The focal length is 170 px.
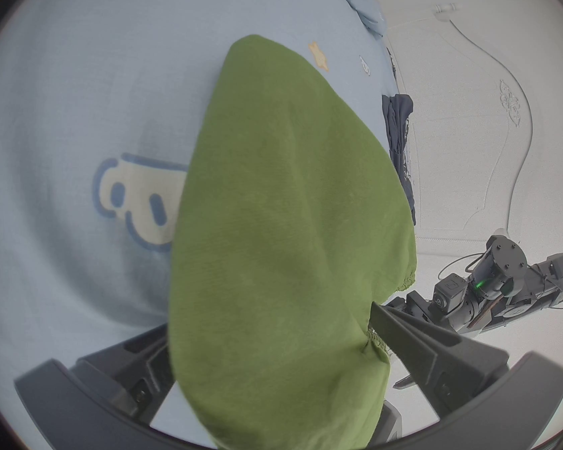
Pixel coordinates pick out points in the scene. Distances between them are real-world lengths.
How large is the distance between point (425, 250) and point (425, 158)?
41.1 centimetres

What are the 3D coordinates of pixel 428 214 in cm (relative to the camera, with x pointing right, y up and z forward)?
(64.3, 4.4, 61.1)

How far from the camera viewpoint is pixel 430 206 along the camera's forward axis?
60.3 cm

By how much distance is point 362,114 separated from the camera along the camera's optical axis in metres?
0.207

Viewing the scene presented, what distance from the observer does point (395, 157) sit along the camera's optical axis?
34.7 cm

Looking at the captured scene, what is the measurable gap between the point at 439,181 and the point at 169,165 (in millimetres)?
892

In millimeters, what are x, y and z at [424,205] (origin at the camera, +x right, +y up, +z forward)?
(628, 83, 621)

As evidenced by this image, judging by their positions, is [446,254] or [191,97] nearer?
[191,97]

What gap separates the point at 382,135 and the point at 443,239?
0.625 meters

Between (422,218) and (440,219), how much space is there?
0.080 m

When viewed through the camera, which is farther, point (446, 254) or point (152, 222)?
point (446, 254)

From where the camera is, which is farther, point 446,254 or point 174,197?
point 446,254

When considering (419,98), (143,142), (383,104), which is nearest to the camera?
(143,142)

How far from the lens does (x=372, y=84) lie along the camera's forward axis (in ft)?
0.836

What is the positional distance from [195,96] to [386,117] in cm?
42.9

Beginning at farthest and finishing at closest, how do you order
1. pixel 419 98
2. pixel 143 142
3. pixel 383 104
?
pixel 419 98, pixel 383 104, pixel 143 142

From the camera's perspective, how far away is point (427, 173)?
596 mm

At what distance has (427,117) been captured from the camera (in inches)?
21.51

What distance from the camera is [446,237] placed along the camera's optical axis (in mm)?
560

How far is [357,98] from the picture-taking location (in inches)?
7.55

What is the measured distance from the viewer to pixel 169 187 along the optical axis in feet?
0.201

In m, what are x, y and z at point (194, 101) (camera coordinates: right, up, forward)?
(-0.040, 0.055, 0.063)

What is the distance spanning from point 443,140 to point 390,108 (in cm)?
46.7
